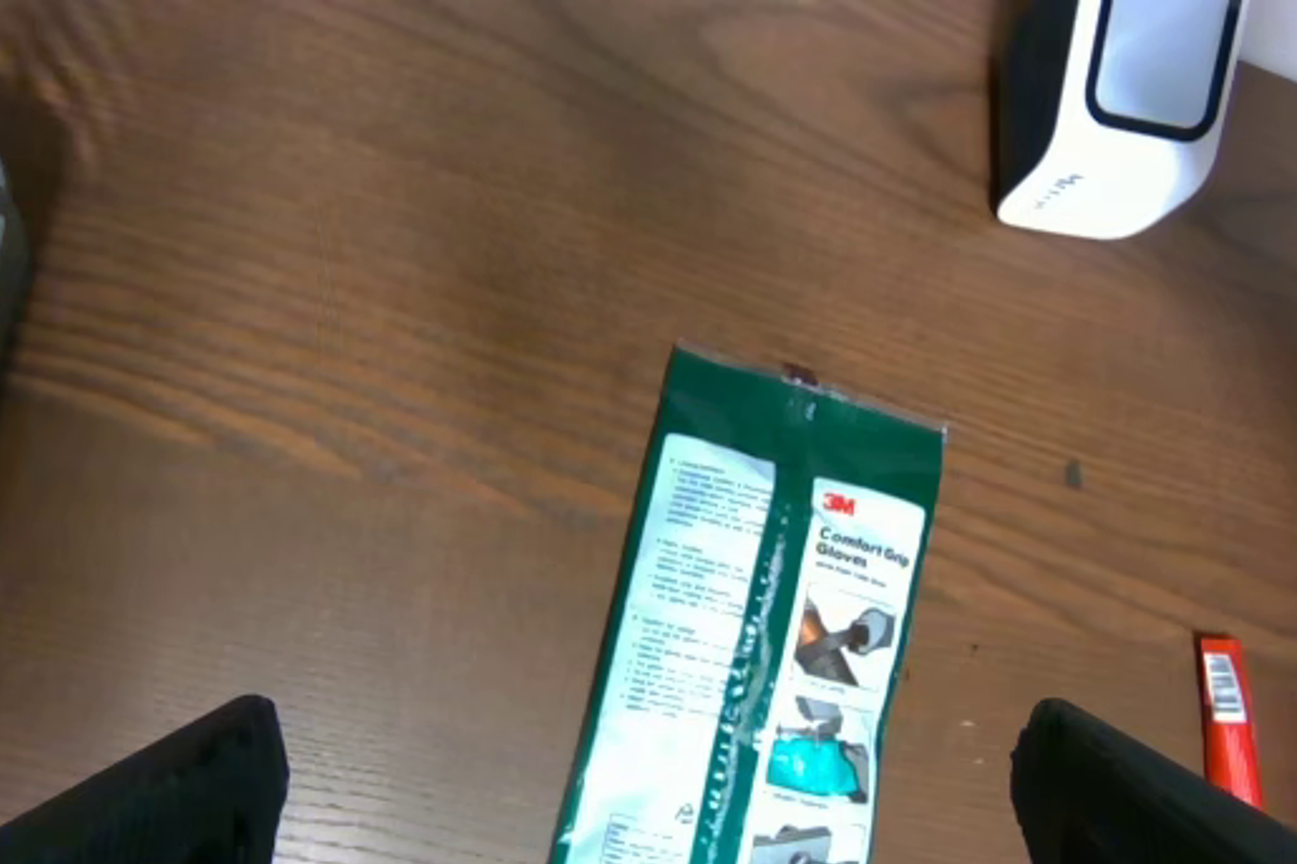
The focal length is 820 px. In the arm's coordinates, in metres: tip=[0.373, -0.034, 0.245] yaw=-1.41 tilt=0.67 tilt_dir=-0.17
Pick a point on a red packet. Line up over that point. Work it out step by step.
Red packet: pixel (1227, 691)
Where the gripper would land: (487, 635)
Gap right in the picture ~ 0.367 m
Gap up in the picture ~ -0.030 m
Picture right, in the arm's axes = (cos(yaw), sin(yaw)) = (cos(-1.41), sin(-1.41)) = (0.160, -0.987)
Picture up, in the arm's axes = (-sin(yaw), cos(yaw)) = (0.987, 0.160)
Move = gap right * picture right + gap up * picture up = 0.367 * (0.160, -0.987) + (-0.030) * (0.987, 0.160) = (0.029, -0.367) m
New position = tip + move = (0.373, -0.034) + (0.029, -0.367) = (0.402, -0.401) m
Distance to move = sqrt(0.029**2 + (-0.367)**2) = 0.368 m
Lined up already (within 0.02 m)? 0.368 >= 0.02, so no
